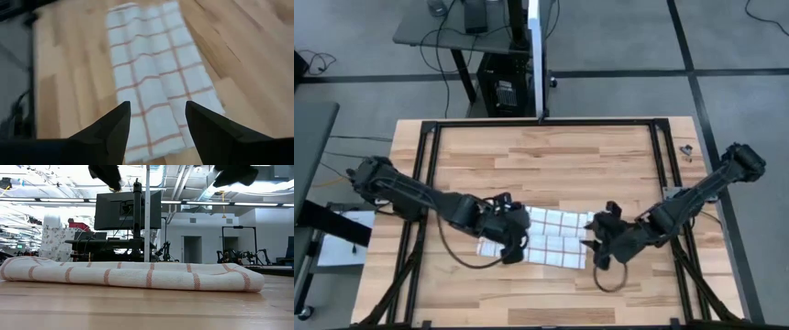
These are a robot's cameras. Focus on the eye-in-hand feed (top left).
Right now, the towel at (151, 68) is 8.9 inches from the gripper tips.
